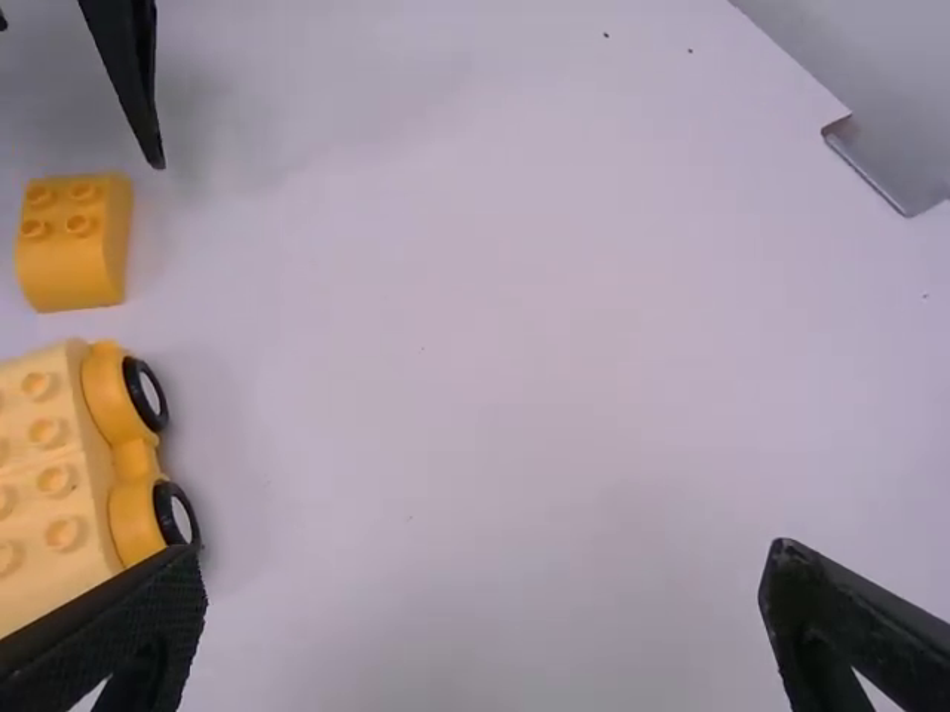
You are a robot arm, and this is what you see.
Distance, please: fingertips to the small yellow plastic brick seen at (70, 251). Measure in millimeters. Right now, the small yellow plastic brick seen at (70, 251) is 214 mm from the gripper tips.
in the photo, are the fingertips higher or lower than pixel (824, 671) The fingertips are higher in the photo.
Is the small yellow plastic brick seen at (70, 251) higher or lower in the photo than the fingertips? The small yellow plastic brick seen at (70, 251) is higher in the photo.
